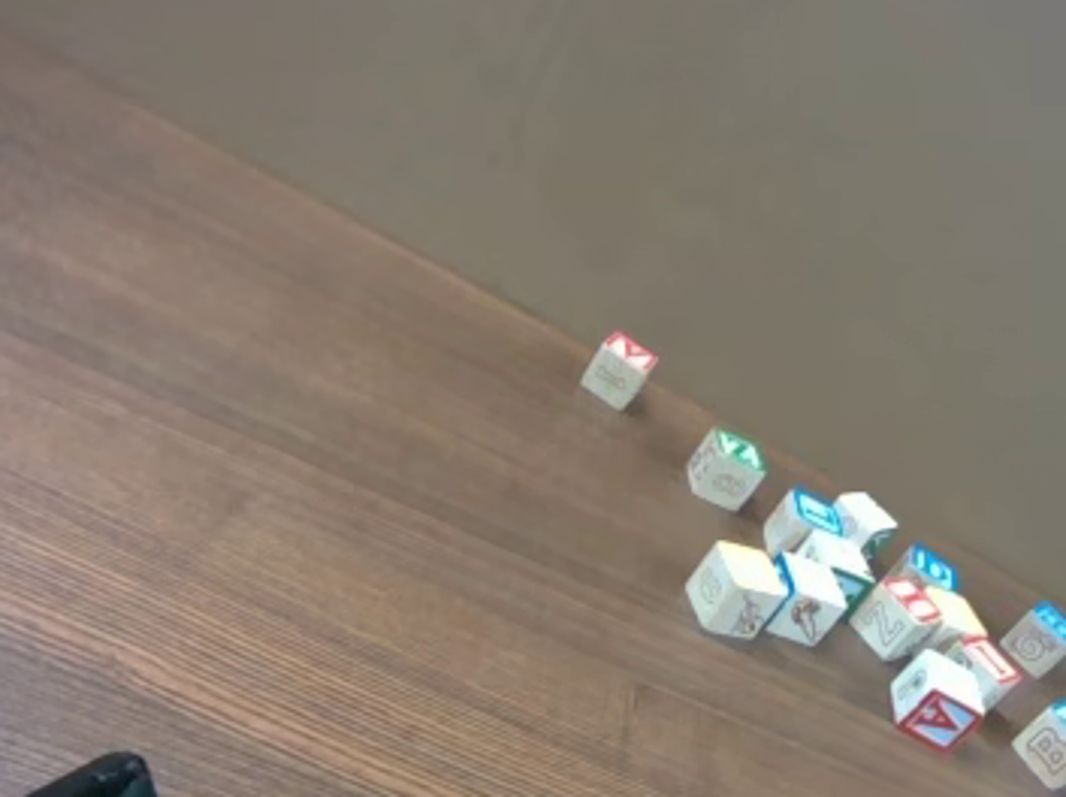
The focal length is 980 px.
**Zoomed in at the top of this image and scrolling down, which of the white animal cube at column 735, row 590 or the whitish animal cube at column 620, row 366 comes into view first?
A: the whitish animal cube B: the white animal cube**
A

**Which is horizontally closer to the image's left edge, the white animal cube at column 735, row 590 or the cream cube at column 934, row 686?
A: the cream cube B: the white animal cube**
B

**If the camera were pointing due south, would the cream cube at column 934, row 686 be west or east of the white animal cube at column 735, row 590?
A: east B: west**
B

